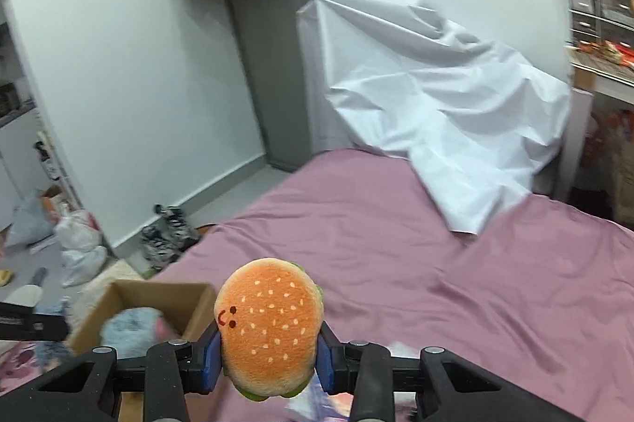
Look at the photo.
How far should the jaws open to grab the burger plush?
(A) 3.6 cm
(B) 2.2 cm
(A) 3.6 cm
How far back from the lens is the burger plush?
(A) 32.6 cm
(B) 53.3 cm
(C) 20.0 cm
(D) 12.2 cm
(D) 12.2 cm
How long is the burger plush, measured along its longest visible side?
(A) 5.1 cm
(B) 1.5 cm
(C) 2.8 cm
(A) 5.1 cm
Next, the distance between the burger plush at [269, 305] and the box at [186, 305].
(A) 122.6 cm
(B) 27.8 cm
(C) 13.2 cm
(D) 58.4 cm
(B) 27.8 cm
